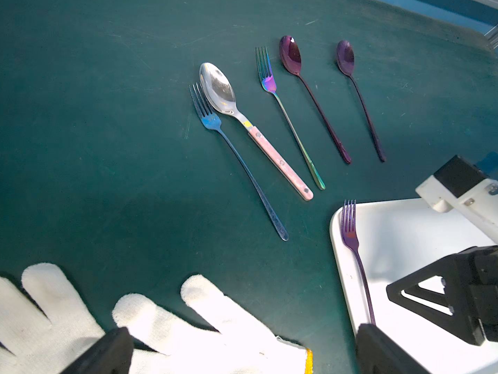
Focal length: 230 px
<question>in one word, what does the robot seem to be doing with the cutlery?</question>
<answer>sorting</answer>
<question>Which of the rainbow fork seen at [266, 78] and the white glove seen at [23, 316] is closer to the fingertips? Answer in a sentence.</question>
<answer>That's the white glove.</answer>
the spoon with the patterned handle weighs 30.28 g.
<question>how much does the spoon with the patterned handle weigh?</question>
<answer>it weighs 30.28 g.</answer>
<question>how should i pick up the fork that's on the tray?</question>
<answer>grip it by the handle</answer>
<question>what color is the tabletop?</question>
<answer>dark green</answer>
